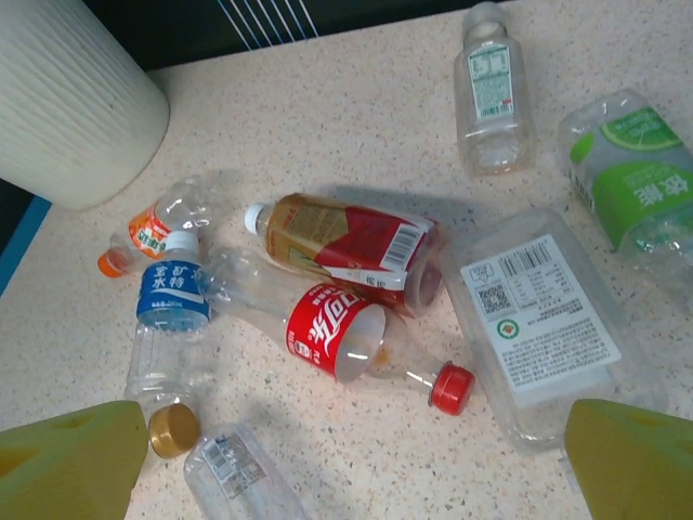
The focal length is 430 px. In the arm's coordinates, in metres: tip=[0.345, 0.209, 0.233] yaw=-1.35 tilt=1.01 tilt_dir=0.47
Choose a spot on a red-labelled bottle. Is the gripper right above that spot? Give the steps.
Red-labelled bottle: pixel (354, 338)
Spot straight below the gripper: (479, 469)
Error right in the picture ≈ -0.063 m
Error up in the picture ≈ 0.078 m
Picture right, in the arm's axes = (cos(yaw), sin(yaw)) = (cos(-1.35), sin(-1.35)) = (0.219, -0.976)
Picture up, in the arm's axes = (-sin(yaw), cos(yaw)) = (0.976, 0.219)
Move = error right × picture right + error up × picture up = -0.063 × (0.219, -0.976) + 0.078 × (0.976, 0.219) = (0.062, 0.079) m
New position = tip + move = (0.345, 0.209) + (0.062, 0.079) = (0.407, 0.288) m
Distance to move = √(0.062² + 0.079²) = 0.100 m
Lined up (within 0.02 m)? 0.100 ≥ 0.02, so no
